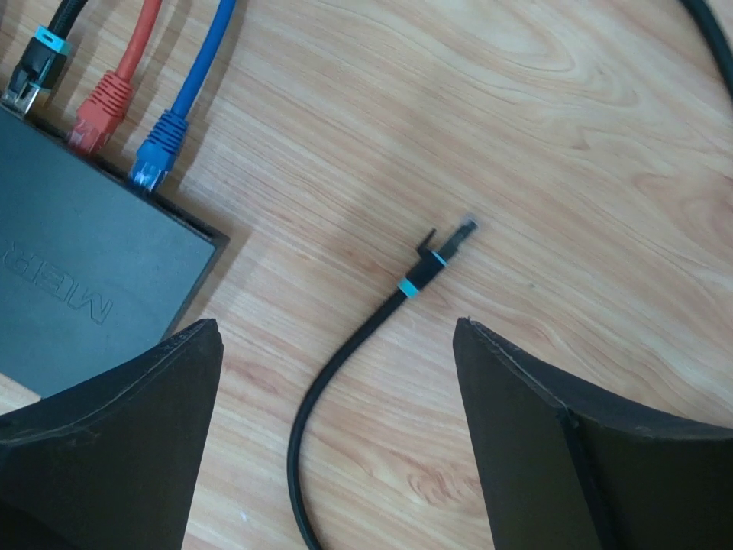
Tell me the distance from the viewpoint to the red plug.
Roughly 19.4 centimeters.
Report the longest visible dimension of the red plug.
around 3.5 centimeters
